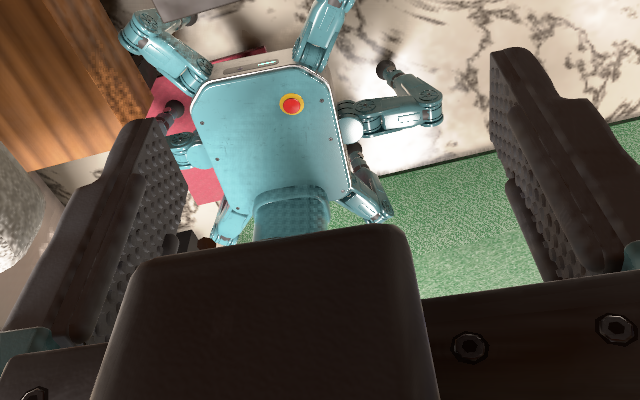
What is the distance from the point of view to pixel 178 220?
0.16 m

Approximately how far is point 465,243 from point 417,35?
699 millimetres

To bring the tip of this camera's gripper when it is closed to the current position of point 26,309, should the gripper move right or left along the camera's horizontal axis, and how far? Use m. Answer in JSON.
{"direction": "left", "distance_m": 0.059}

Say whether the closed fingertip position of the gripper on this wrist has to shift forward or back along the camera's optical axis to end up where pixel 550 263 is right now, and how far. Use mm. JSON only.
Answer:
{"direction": "back", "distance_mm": 43}

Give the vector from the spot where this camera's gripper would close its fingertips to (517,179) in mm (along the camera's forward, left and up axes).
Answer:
(-25, -48, -17)

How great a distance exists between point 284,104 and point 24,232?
1.608 feet

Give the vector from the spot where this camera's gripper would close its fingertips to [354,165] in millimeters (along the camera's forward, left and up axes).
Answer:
(1188, -86, 66)

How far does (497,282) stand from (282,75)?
1134mm

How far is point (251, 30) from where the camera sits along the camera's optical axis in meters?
1.20

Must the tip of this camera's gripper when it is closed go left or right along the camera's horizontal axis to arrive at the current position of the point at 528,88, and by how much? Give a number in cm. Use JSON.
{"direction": "right", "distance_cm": 4.8}

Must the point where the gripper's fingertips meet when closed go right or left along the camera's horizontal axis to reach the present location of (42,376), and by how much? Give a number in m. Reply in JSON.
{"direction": "left", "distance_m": 0.042}

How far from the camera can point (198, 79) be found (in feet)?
3.30

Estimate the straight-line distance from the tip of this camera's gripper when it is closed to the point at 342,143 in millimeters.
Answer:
944

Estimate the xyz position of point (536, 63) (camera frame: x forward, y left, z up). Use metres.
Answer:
(0.132, -0.054, 0.034)

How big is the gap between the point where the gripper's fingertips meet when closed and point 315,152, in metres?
0.94

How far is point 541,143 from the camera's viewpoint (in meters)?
0.11

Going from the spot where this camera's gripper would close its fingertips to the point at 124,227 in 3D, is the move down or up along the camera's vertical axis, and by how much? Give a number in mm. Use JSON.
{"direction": "down", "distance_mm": 28}

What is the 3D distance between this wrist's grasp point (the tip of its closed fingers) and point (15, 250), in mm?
753

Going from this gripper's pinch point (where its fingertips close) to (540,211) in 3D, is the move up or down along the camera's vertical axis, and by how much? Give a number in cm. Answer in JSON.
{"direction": "down", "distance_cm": 2.5}

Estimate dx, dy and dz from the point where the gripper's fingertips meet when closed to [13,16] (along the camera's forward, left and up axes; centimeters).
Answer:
(70.8, 50.3, 27.8)
